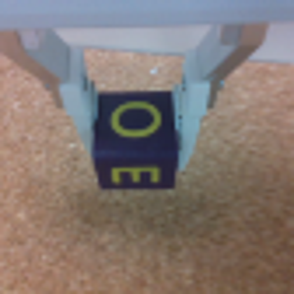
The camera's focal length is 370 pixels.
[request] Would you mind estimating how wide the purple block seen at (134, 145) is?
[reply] Around 35 mm
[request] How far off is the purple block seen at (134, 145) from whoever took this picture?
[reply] Around 160 mm
